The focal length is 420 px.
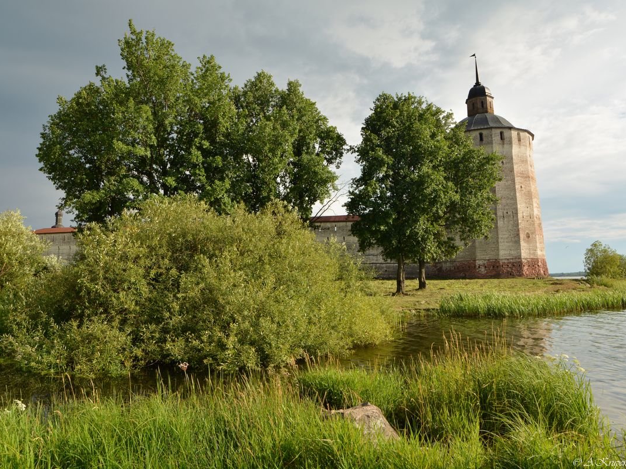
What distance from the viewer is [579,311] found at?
20.4 meters

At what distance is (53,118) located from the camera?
23506mm

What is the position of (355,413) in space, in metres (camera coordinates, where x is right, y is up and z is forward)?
(0.55, -2.33, 5.48)

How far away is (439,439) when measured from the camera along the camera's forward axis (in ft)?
18.7

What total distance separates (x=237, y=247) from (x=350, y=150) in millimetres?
18524

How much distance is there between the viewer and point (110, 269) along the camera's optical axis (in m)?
11.1

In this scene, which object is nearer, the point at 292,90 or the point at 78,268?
the point at 78,268

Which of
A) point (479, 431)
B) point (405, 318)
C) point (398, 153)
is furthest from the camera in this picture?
point (398, 153)

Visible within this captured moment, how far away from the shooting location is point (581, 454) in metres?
3.66

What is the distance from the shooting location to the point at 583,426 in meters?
5.15

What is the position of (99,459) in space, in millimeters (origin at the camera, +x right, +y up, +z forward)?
(-2200, -2316, 4265)

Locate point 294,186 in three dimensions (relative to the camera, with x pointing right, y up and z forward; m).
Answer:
(-1.14, 2.97, 25.95)

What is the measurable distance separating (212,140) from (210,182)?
3.12m

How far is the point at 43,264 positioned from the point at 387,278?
30937 mm

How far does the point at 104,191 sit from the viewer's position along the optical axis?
2145 centimetres

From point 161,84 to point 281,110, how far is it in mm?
7044

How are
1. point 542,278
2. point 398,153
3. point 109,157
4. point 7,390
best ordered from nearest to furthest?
point 7,390, point 109,157, point 398,153, point 542,278

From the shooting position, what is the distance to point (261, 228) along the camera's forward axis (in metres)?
13.0

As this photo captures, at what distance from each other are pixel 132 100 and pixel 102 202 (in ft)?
18.8

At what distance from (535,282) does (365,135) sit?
17317 mm

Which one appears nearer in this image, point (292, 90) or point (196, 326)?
point (196, 326)

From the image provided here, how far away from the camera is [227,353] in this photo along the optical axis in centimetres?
999

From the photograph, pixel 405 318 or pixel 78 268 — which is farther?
pixel 405 318
